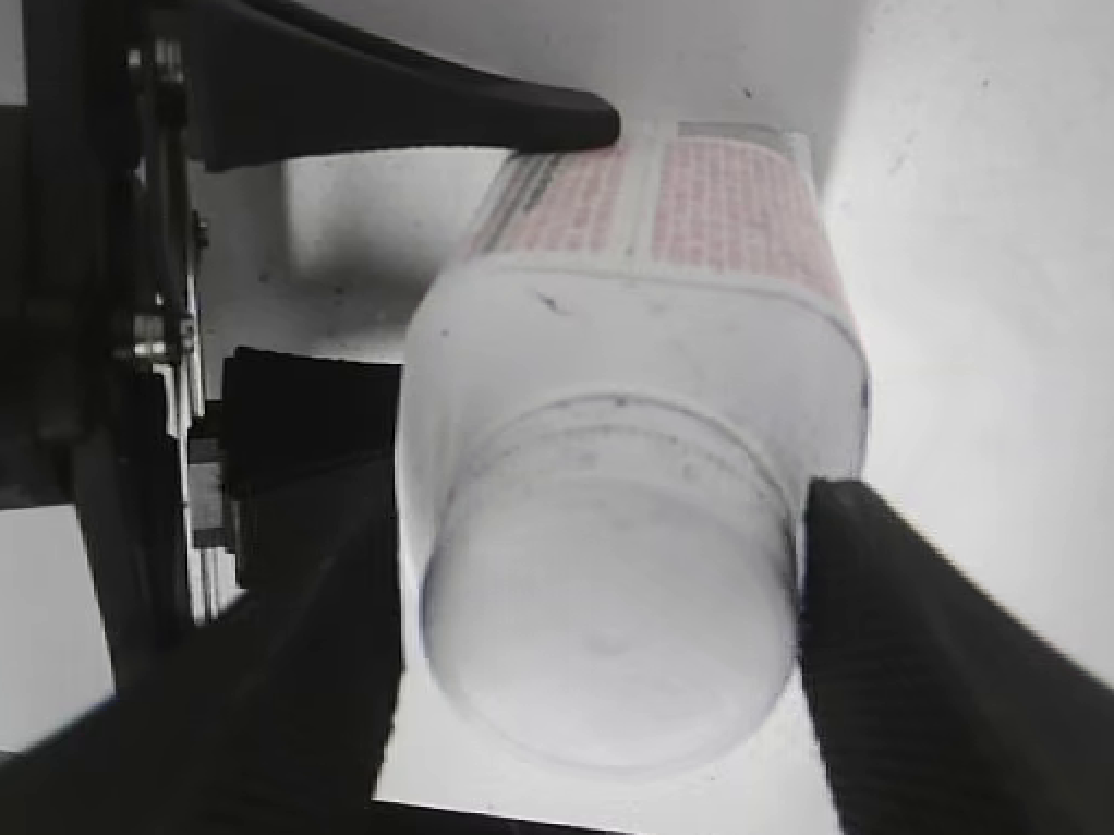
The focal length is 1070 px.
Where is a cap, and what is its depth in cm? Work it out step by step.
Location: (609, 620)
Opposite edges: (424, 601), (794, 601)
Apparent size = 794 - 424 = 370 px
True size ~ 3.7 cm
Distance = focal length * true size / apparent size = 1070 * 3.7 / 370 = 10.7 cm
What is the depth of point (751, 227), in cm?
13.9
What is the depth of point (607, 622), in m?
0.104
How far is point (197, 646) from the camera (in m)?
0.085
